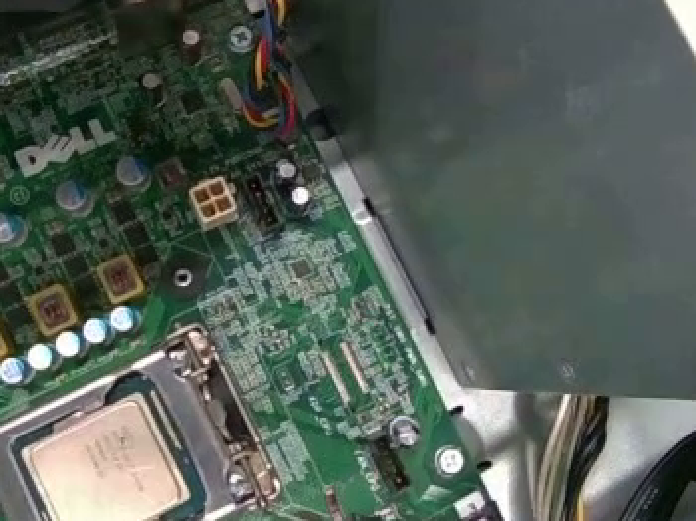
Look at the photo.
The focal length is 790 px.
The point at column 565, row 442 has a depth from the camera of 212 millimetres.
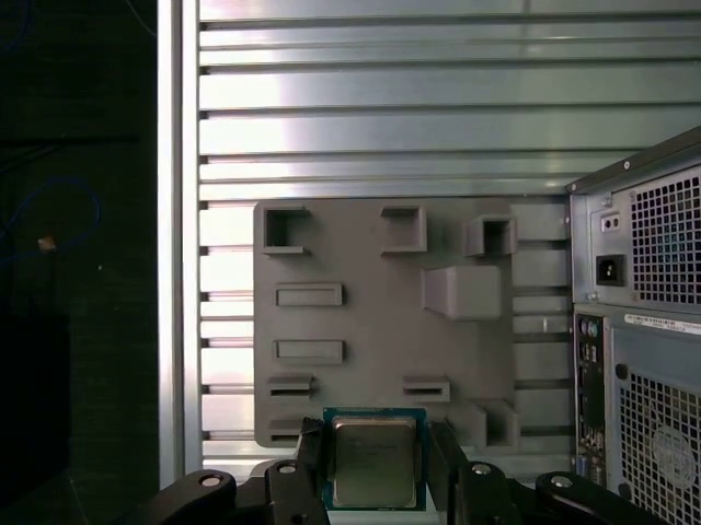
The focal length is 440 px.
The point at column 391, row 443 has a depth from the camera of 153 millimetres.
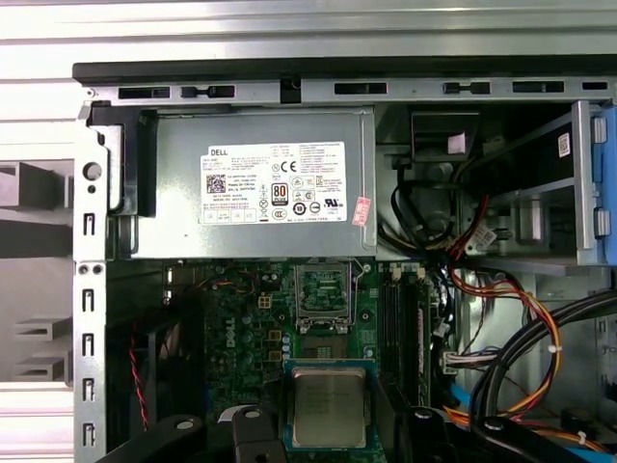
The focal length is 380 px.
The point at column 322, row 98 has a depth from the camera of 195 millimetres.
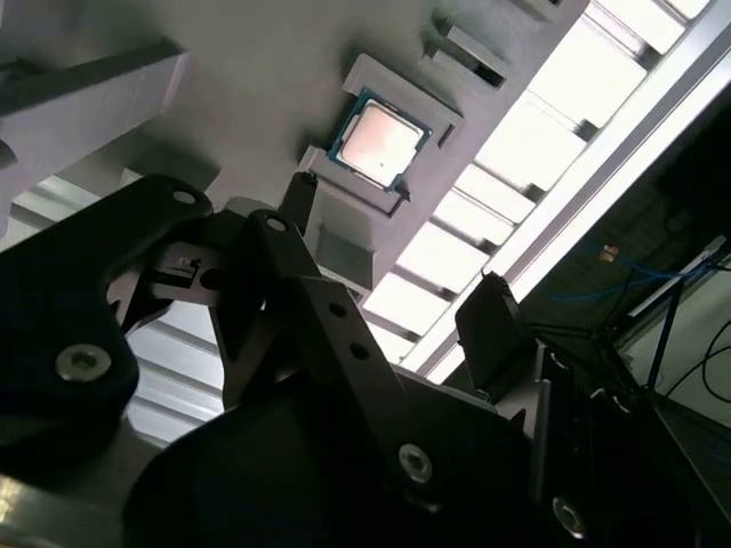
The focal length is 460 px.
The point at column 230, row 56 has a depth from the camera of 206 millimetres.
